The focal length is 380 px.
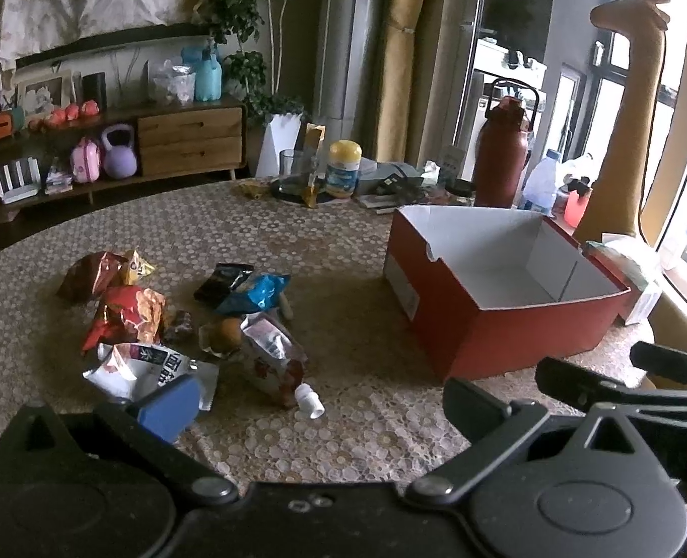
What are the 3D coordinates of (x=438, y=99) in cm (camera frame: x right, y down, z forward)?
(46.0, -85.7, 161.6)

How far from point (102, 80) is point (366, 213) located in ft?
5.45

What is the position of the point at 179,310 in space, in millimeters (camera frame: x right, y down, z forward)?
(-181, 34, 388)

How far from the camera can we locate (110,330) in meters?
0.32

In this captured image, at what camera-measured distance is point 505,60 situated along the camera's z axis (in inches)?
64.66

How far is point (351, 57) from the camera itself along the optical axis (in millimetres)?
1578

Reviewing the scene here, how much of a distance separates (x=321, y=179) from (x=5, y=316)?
622mm

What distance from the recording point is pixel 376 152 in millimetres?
1786

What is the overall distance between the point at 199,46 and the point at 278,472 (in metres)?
1.92

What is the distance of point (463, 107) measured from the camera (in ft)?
5.30

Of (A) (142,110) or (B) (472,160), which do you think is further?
(B) (472,160)

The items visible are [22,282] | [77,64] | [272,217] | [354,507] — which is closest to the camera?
[354,507]

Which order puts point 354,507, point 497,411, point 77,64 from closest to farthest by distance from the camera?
1. point 354,507
2. point 497,411
3. point 77,64

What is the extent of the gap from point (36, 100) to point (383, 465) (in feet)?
7.09

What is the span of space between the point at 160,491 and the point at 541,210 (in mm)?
753

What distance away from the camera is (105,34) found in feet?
4.05

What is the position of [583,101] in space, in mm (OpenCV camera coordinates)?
(1791, -1325, 2138)

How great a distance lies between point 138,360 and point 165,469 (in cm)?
29.6

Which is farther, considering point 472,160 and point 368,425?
point 472,160

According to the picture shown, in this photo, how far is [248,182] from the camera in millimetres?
760

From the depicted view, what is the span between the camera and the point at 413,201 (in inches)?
29.02

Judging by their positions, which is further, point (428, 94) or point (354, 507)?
point (428, 94)

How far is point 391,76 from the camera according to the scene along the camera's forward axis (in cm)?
159.2
